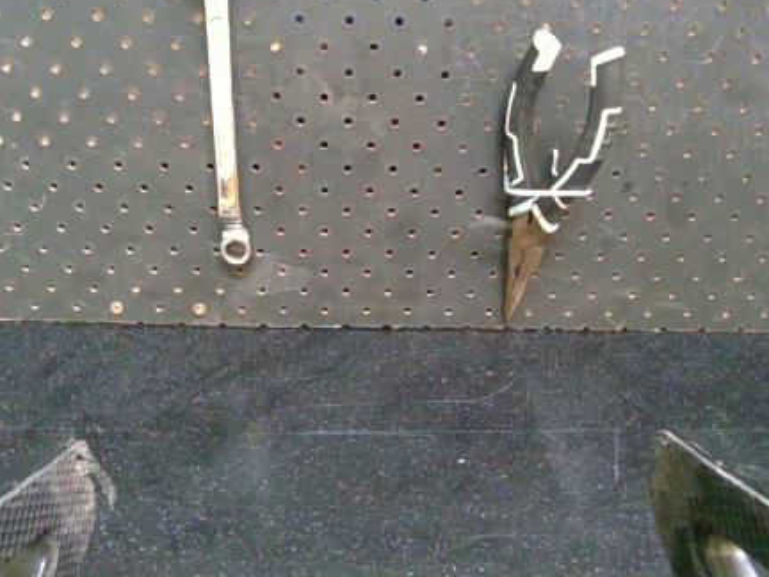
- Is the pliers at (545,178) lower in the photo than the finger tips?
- no
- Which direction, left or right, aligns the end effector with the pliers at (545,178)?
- right
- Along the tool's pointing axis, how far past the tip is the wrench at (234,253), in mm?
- 241 millimeters
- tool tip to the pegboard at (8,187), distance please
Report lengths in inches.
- 12.8 inches
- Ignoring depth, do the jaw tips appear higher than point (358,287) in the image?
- no
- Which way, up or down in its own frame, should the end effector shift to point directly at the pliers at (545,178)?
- down
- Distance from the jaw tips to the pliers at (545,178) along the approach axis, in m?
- 0.259 meters
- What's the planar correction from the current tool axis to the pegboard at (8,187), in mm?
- left: 220 millimeters, down: 39 millimeters
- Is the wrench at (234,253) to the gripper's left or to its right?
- left
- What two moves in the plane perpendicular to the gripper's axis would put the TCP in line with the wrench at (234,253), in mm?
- left: 91 millimeters, down: 81 millimeters
